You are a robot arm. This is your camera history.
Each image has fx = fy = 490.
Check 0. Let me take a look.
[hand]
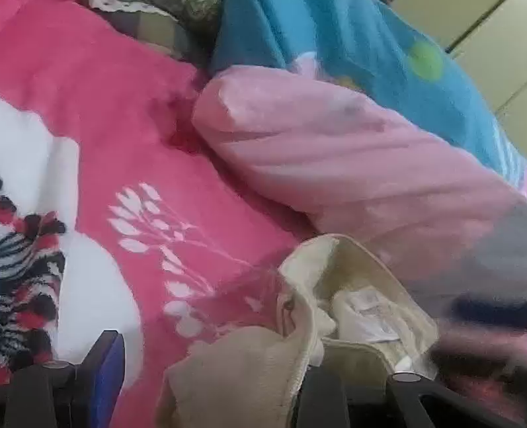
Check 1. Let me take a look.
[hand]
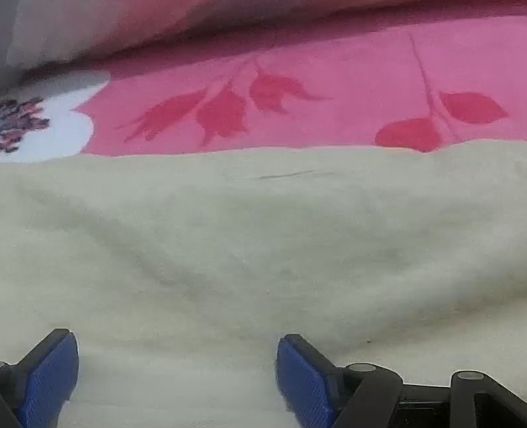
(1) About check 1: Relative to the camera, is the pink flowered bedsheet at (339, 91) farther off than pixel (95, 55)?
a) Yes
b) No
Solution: b
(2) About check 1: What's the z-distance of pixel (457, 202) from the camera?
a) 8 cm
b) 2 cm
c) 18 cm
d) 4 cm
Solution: c
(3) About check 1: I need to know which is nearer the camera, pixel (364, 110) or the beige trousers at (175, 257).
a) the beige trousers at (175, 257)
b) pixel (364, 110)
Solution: a
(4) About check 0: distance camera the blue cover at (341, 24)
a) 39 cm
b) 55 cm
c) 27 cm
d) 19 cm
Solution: b
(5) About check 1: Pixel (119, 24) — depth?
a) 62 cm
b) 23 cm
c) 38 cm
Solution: c
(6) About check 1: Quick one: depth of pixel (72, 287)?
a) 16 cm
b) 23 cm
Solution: a
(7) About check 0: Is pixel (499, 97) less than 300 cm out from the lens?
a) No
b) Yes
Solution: b
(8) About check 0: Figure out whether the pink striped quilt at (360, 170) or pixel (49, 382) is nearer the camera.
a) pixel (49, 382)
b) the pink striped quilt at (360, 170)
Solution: a
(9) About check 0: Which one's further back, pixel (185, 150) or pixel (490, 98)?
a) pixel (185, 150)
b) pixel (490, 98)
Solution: b
